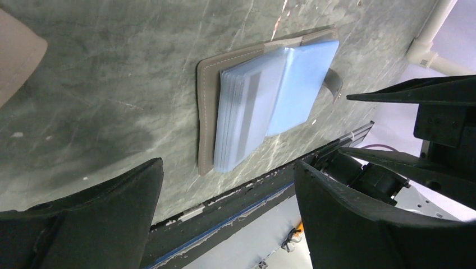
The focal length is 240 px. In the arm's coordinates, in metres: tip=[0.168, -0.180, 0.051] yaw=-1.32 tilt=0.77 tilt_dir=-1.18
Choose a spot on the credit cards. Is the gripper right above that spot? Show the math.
Credit cards: pixel (247, 103)
Spot straight below the gripper: (185, 127)
Gap right in the picture ≈ 0.041 m
Gap up in the picture ≈ 0.012 m
Picture right, in the arm's axes = (cos(yaw), sin(yaw)) = (cos(-1.32), sin(-1.32)) = (0.248, -0.969)
Picture up, in the arm's axes = (-sin(yaw), cos(yaw)) = (0.969, 0.248)
Move = gap right × picture right + gap up × picture up = 0.041 × (0.248, -0.969) + 0.012 × (0.969, 0.248) = (0.022, -0.037) m
Goal = tip + move = (0.168, -0.180) + (0.022, -0.037) = (0.190, -0.217) m
Distance to move = √(0.022² + (-0.037)²) = 0.043 m
Lined up (within 0.02 m)? 0.043 ≥ 0.02, so no
